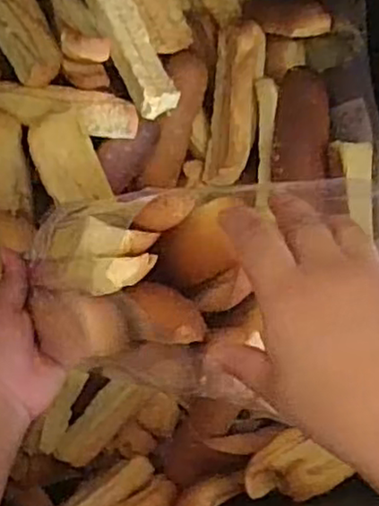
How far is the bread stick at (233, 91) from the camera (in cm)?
58.6
